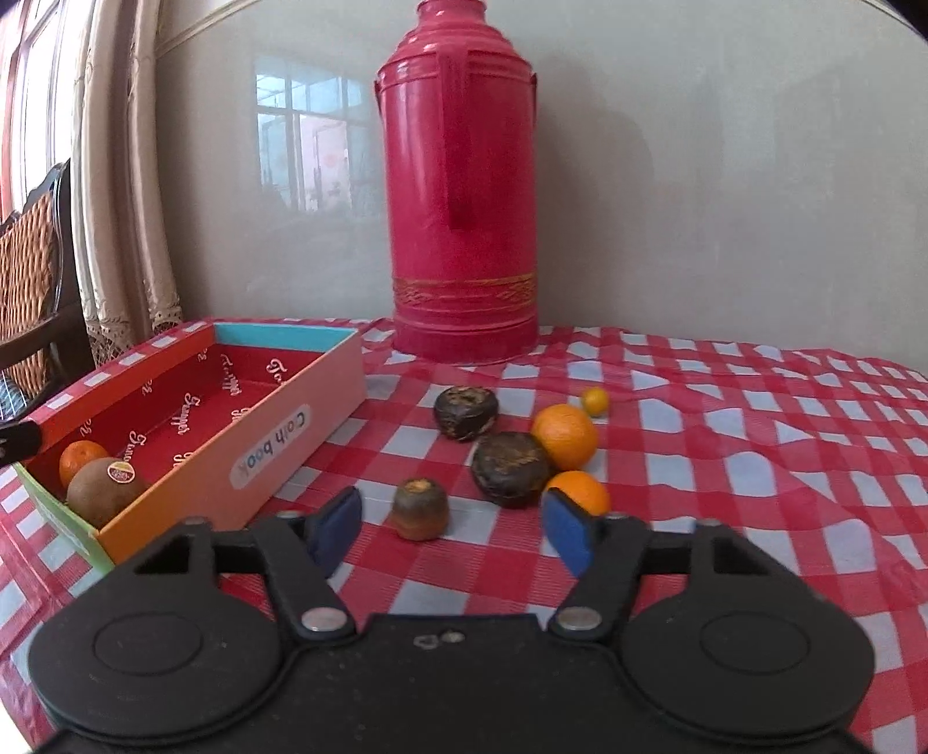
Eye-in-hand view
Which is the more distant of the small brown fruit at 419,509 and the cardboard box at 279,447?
cardboard box
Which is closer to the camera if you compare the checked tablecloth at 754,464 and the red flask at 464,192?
checked tablecloth
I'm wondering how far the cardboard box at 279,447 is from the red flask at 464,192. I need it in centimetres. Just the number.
23.0
